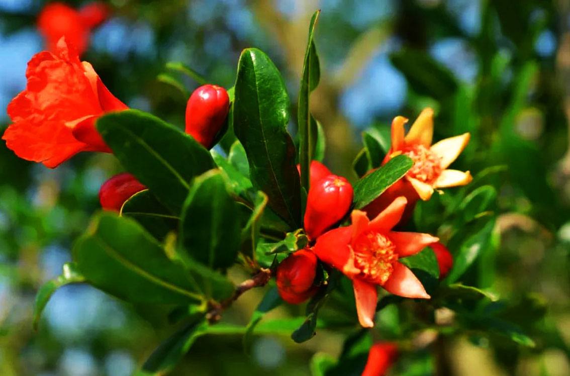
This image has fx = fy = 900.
A string stretched from the small red fruit at 326,204 to the stem at 237,294 would measure 0.04 m.
From the green leaf at 303,104 to the yellow stamen cluster at 375,256 it is 0.05 m.
The z-distance from the camera to the stem at 237,294 is 0.26 m.
Going straight from the narrow pointed leaf at 267,133 to the trumpet-shaped flower at 374,257 covers 0.05 m.
In camera coordinates, the spot at pixel 203,163 has a depth of 0.25 m.
Taking depth into account, the spot at pixel 23,114 and the spot at pixel 203,163 are 0.06 m apart.
